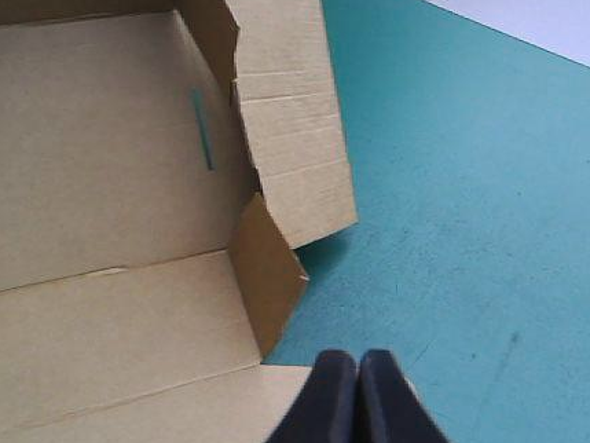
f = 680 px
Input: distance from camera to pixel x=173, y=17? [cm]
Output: 53.6 centimetres.
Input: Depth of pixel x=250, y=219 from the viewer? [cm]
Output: 47.9 centimetres.
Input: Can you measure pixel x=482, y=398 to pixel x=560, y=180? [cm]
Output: 23.6 centimetres.
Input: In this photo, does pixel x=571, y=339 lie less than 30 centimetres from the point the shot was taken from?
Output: No.
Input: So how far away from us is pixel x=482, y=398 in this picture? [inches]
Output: 18.5 inches.
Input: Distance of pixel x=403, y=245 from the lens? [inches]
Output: 21.4 inches.
